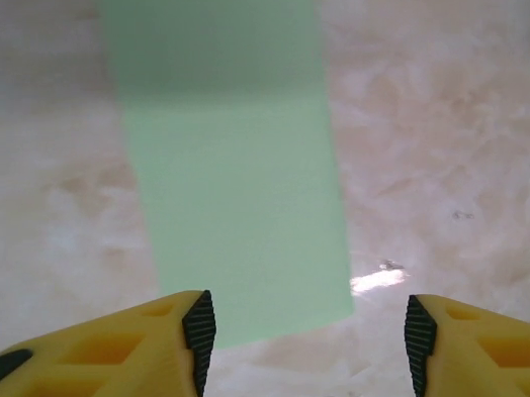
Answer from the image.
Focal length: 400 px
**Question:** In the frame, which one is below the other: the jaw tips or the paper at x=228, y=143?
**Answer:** In the frame, the jaw tips are below the paper at x=228, y=143.

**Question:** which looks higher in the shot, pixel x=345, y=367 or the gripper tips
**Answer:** In the shot, the gripper tips appear higher than pixel x=345, y=367.

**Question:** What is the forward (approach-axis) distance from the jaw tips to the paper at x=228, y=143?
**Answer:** 11.2 centimeters forward.

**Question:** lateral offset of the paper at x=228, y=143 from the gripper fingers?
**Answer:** Roughly 4.0 centimeters left.

